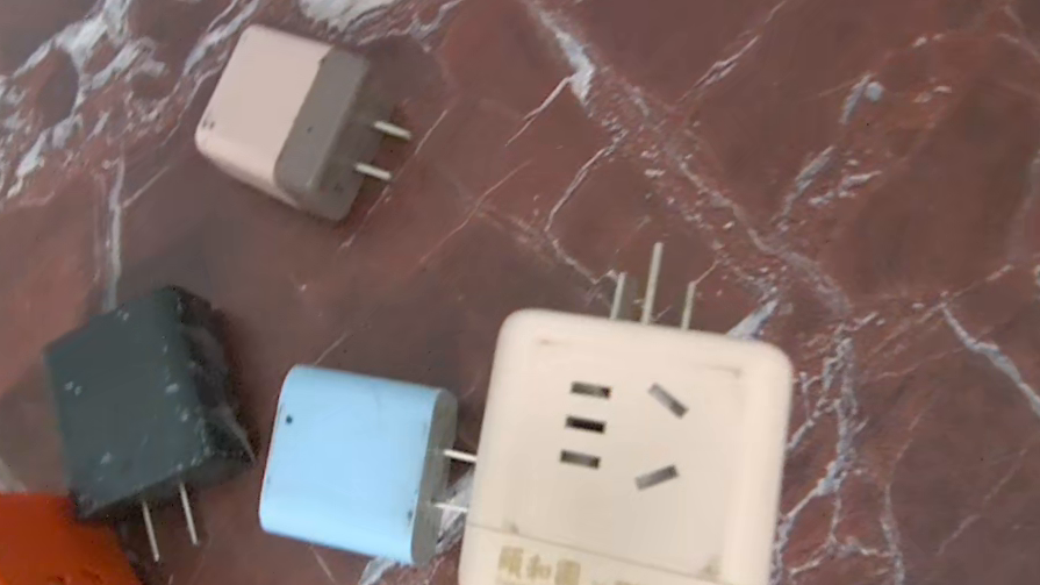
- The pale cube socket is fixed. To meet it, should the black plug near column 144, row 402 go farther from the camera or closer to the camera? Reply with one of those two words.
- closer
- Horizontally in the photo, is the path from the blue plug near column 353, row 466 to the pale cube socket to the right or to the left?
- right
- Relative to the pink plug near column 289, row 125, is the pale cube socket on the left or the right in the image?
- right
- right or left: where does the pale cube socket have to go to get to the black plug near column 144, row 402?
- left
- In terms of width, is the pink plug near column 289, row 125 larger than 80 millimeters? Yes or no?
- no
